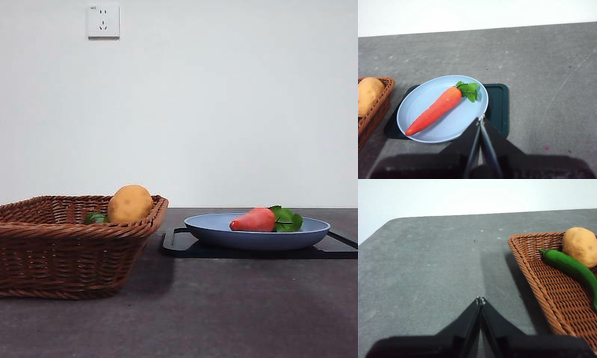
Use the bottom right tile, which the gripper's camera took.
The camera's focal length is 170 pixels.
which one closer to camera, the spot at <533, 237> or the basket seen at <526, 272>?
The basket seen at <526, 272>
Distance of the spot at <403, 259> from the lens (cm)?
42.3 cm
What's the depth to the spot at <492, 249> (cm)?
45.8 cm
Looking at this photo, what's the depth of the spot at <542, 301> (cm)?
20.8 cm
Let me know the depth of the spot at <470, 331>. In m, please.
0.083 m
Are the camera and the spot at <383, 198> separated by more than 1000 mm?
No
